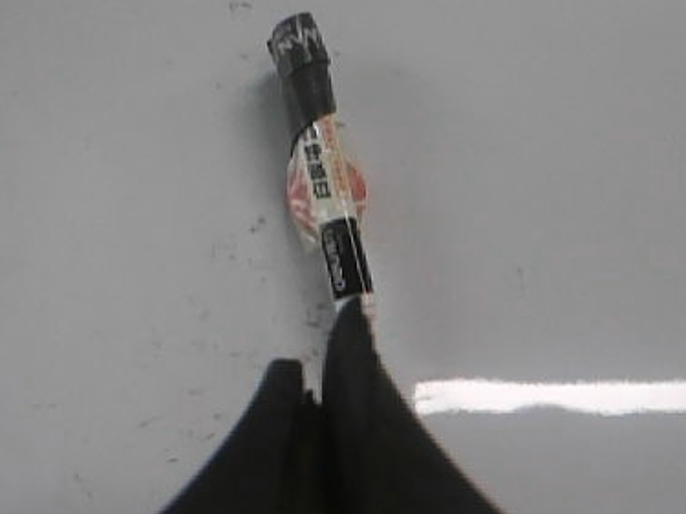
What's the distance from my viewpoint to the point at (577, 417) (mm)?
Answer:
about 333 mm
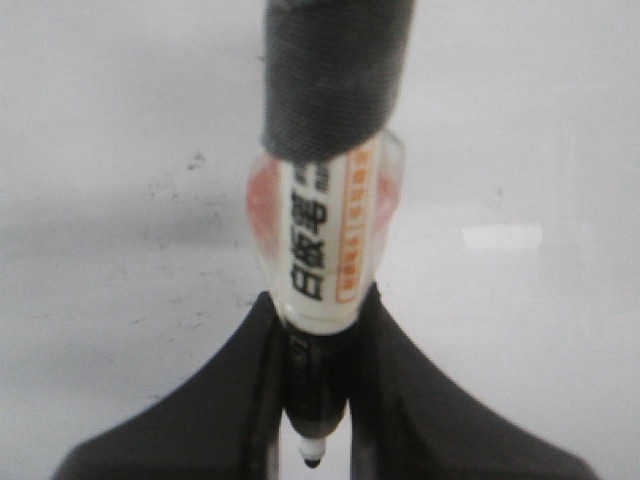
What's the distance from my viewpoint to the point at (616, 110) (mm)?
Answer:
about 149 mm
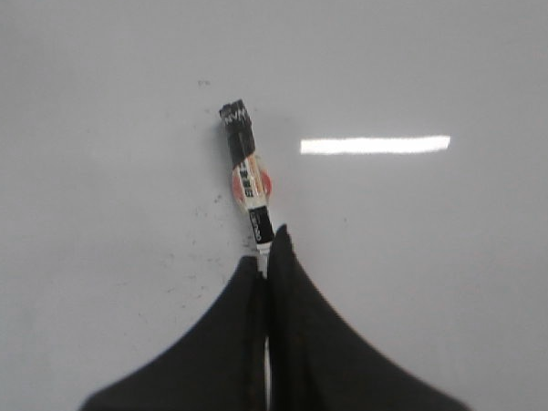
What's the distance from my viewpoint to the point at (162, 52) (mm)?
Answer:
about 341 mm
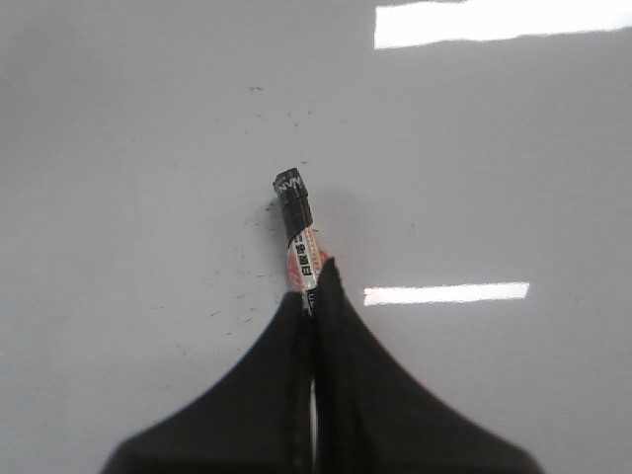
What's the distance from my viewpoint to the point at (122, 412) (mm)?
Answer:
about 320 mm
